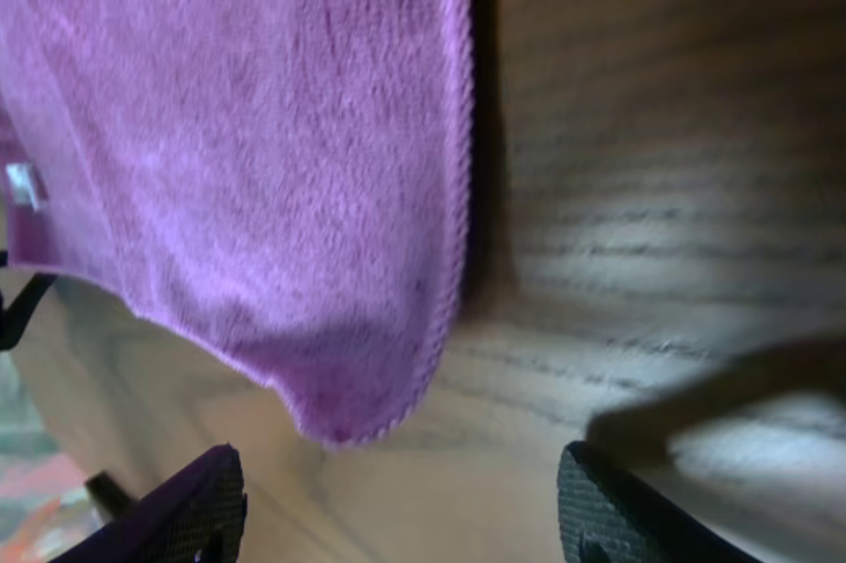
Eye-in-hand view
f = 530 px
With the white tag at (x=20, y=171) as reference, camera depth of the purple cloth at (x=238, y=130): closer.
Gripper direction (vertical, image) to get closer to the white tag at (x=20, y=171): up.
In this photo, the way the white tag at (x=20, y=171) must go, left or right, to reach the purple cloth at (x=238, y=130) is right.
